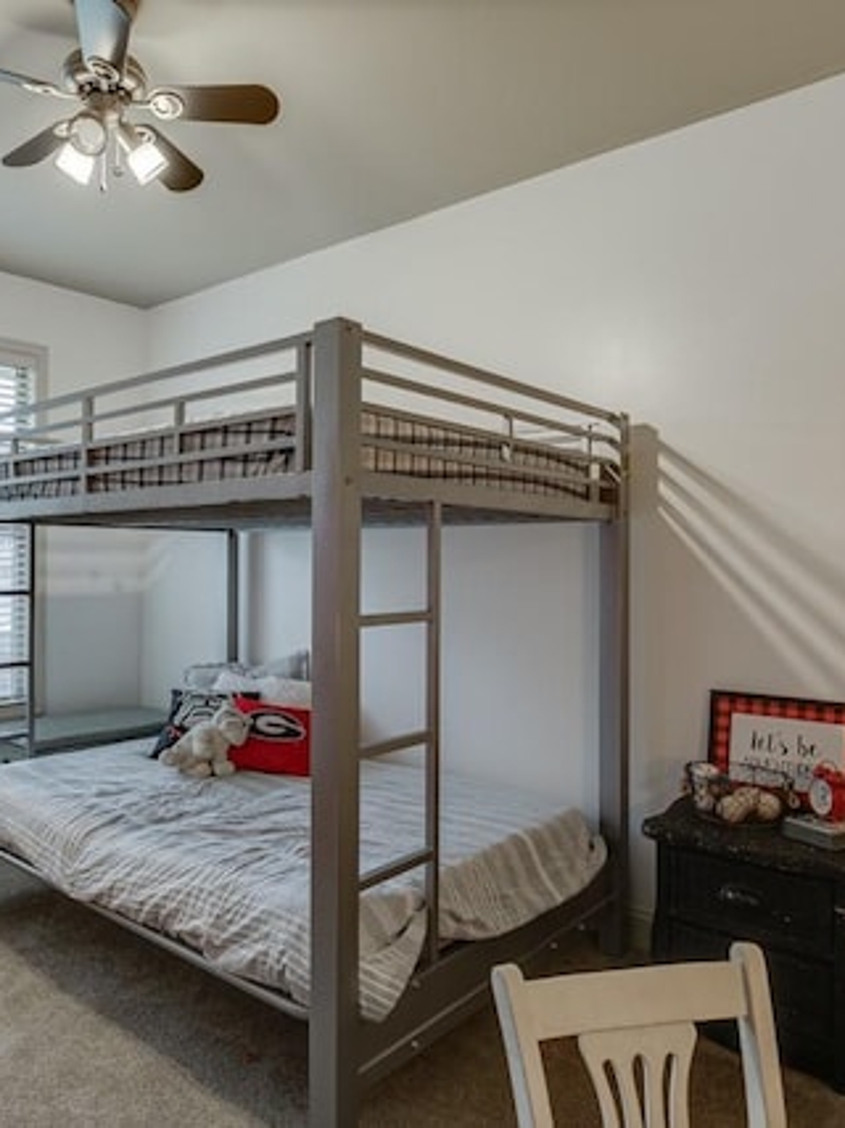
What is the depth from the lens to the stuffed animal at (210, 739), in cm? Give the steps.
Edge pixels: (179, 773), (248, 715)
True size across the view ≈ 33.1 cm
Size in pixels = √((248 − 179)² + (773 − 715)²) = 90 px
Focal length ≈ 810 px
Distance = focal length × true size ÷ size in pixels = 810 × 33.1 ÷ 90 = 297.9 cm
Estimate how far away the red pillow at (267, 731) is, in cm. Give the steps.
Edge pixels: (254, 695), (254, 772)
True size across the view ≈ 28.9 cm
Size in pixels = 772 − 695 = 77 px
Distance = focal length × true size ÷ size in pixels = 810 × 28.9 ÷ 77 = 304.0 cm
